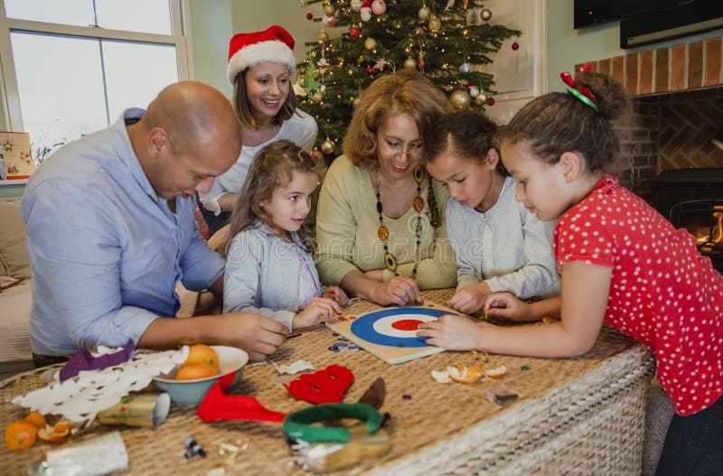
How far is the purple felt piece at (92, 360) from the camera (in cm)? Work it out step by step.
Edge pixels: (60, 370), (135, 347)
Actual span ≈ 13.9 cm
Apparent span = √((135 − 60)² + (370 − 347)²) = 78 px
Focal length ≈ 500 px
Distance from the camera = focal length × actual span ÷ apparent span = 500 × 13.9 ÷ 78 = 89.1 cm
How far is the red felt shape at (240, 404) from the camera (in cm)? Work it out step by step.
Edge pixels: (196, 413), (285, 413)
Actual span ≈ 13.4 cm
Apparent span = 285 − 196 = 89 px
Distance from the camera = focal length × actual span ÷ apparent span = 500 × 13.4 ÷ 89 = 75.3 cm
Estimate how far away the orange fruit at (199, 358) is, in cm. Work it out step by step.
Edge pixels: (182, 363), (218, 367)
Actual span ≈ 6.2 cm
Apparent span = √((218 − 182)² + (367 − 363)²) = 36 px
Distance from the camera = focal length × actual span ÷ apparent span = 500 × 6.2 ÷ 36 = 86.1 cm
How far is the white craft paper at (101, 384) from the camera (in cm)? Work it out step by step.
Edge pixels: (23, 408), (189, 348)
Actual span ≈ 27.9 cm
Apparent span = √((189 − 23)² + (408 − 348)²) = 177 px
Distance from the camera = focal length × actual span ÷ apparent span = 500 × 27.9 ÷ 177 = 78.8 cm
